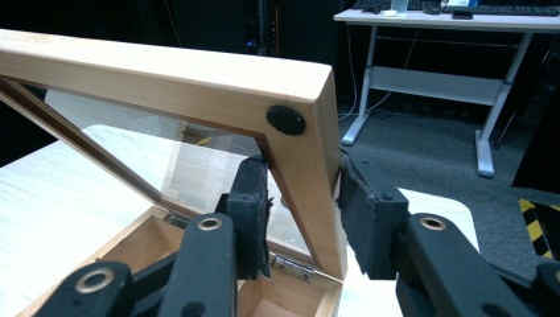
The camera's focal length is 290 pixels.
Find the true width of the round black bumper at (287, 120). Report lengths in millimetres.
11 mm
Along the viewing direction, how far away is the round black bumper at (287, 120)?
1. 72 mm
2. 115 mm
3. 45 mm
1
